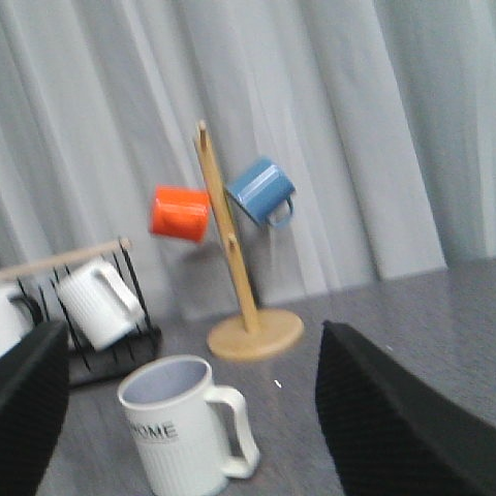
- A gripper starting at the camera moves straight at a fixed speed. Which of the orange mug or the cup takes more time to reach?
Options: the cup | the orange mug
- the orange mug
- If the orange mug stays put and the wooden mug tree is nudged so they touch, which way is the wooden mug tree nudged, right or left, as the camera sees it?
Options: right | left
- left
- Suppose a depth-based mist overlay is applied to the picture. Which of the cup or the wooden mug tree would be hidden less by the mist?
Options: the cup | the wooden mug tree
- the cup
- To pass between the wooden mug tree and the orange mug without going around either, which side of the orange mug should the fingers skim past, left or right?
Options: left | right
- right
